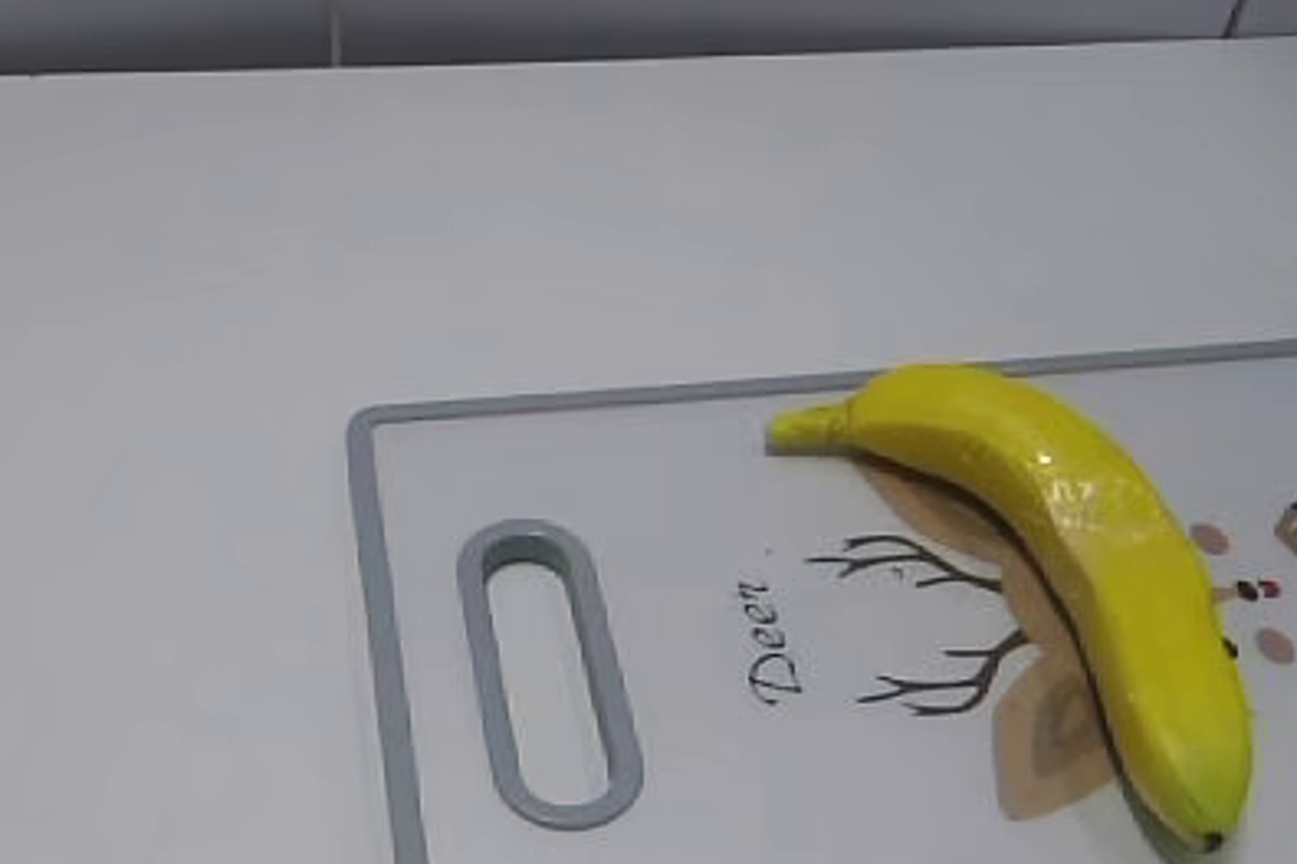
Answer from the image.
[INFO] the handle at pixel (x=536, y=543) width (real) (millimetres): 40
